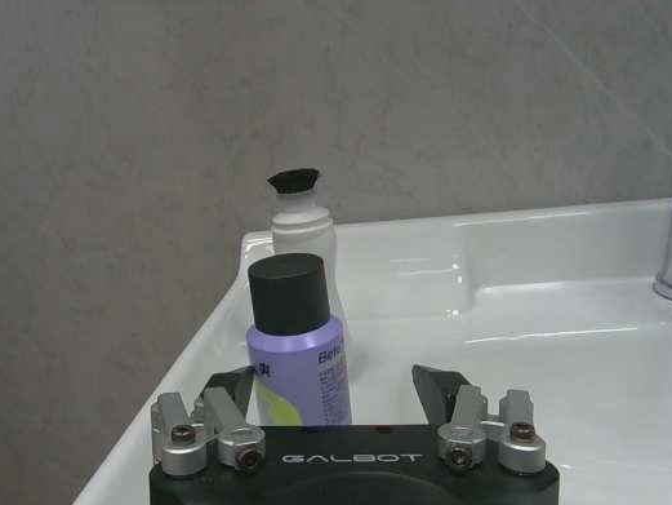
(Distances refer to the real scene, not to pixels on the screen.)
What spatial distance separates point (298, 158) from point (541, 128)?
0.227 m

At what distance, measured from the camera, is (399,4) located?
45.4 cm

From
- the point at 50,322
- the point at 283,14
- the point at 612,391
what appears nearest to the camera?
the point at 612,391

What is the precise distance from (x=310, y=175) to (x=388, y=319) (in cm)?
17.8

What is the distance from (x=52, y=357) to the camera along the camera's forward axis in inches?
23.03

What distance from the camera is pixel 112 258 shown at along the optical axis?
0.544 meters

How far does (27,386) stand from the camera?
0.599 meters

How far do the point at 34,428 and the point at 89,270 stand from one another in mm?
241

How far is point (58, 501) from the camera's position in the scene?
25.75 inches

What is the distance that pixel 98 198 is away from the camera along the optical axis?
0.523 metres

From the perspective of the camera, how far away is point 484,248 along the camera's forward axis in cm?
48.4

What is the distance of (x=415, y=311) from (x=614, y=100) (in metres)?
0.260

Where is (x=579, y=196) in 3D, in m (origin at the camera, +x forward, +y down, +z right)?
(0.496, -0.053, 0.231)

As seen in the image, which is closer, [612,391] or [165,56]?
[612,391]

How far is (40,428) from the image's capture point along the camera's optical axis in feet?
2.026

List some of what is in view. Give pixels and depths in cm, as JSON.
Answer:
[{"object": "white bottle", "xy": [305, 230], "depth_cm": 32.5}, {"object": "purple bottle", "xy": [297, 342], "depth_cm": 20.9}]

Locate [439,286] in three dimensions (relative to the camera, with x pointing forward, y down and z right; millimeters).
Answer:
(466, 31, 93)

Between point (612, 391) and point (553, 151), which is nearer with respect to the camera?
point (612, 391)
